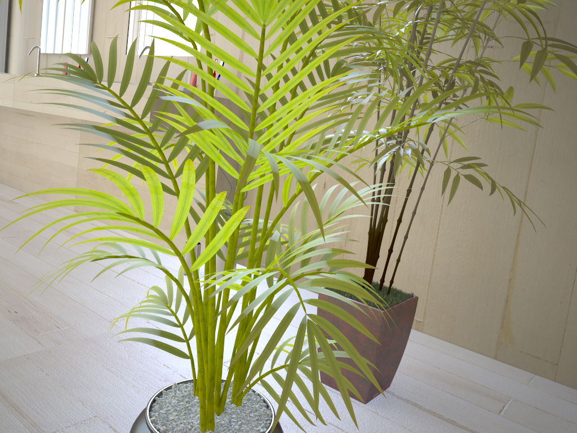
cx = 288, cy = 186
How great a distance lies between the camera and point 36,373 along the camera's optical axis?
124 centimetres

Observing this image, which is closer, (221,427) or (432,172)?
(221,427)

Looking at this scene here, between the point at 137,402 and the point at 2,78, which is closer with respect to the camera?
the point at 137,402

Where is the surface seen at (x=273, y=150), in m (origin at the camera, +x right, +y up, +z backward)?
(-0.03, 0.06, -0.87)

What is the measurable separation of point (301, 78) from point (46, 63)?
11.3 ft

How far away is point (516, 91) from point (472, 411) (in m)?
0.99

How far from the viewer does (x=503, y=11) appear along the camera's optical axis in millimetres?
1431

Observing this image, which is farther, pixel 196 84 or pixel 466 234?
pixel 196 84

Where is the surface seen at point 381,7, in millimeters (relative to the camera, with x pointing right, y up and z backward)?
(199, 383, -1065)

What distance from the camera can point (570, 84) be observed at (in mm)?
1531

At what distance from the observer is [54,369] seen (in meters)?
1.27

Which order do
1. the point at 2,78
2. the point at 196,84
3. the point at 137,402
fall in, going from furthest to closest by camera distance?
the point at 2,78, the point at 196,84, the point at 137,402

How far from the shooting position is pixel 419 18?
123 cm

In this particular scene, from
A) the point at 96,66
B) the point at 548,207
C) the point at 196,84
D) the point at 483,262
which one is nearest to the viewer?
the point at 96,66

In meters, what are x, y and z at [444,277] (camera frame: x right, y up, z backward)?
(0.56, -0.33, -1.78)

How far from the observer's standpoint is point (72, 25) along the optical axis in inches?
129

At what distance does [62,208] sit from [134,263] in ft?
3.87

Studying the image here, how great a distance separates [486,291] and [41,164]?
9.44 feet

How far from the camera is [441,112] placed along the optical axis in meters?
0.74

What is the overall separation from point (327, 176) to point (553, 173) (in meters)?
0.85

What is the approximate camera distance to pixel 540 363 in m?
1.60

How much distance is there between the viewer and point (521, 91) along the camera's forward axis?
1618 millimetres

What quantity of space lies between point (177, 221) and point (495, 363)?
1.41m
